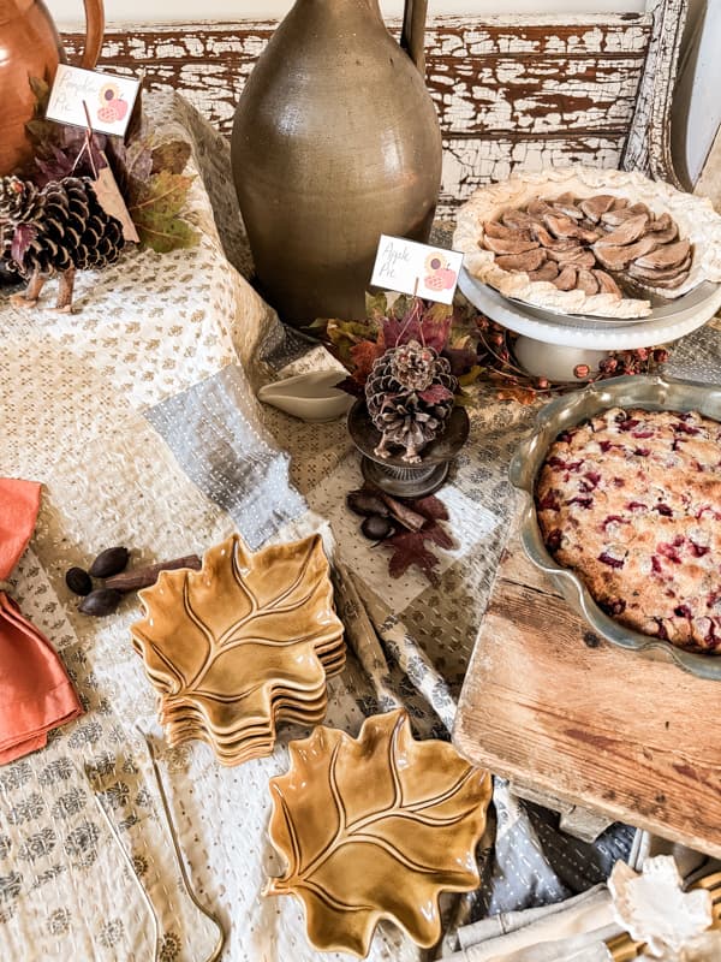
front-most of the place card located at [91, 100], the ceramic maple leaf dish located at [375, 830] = the ceramic maple leaf dish
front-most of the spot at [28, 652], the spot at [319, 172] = the spot at [28, 652]
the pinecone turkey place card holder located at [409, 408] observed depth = 37.8 inches
